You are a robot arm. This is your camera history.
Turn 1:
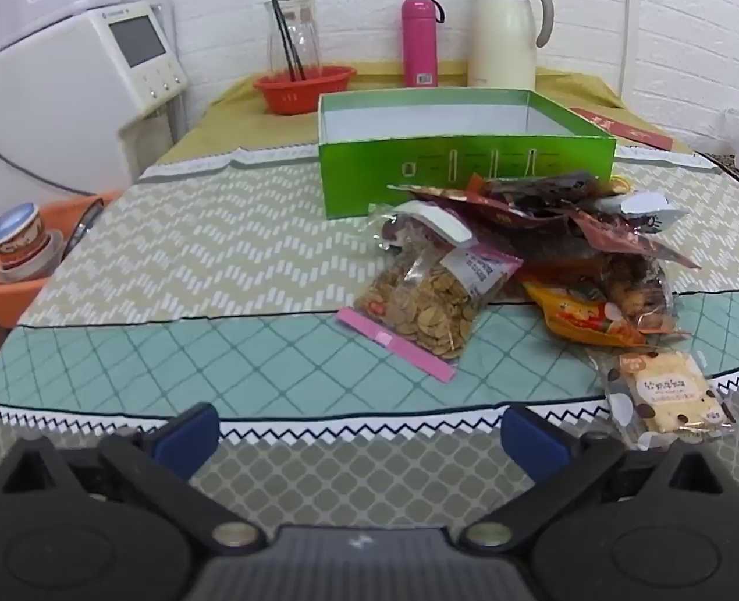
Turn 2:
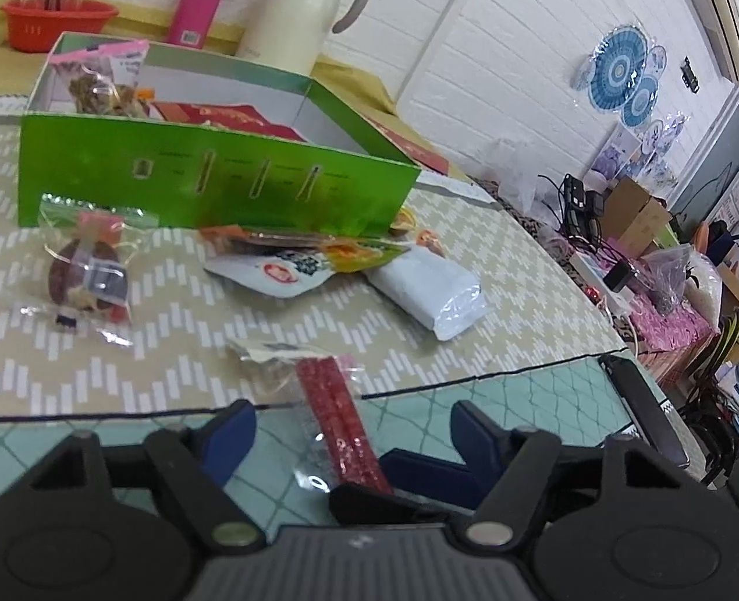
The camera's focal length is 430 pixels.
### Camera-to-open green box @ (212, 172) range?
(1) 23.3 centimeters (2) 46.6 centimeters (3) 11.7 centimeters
1

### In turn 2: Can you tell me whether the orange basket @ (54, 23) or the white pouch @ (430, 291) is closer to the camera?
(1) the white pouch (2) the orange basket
1

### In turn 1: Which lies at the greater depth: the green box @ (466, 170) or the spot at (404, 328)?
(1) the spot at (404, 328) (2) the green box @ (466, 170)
2

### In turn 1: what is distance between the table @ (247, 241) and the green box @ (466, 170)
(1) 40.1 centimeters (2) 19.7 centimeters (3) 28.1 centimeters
2

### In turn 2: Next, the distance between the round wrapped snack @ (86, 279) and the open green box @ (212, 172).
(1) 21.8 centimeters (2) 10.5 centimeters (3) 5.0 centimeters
2

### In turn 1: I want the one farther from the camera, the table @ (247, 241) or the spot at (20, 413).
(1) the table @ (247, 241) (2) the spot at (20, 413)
1

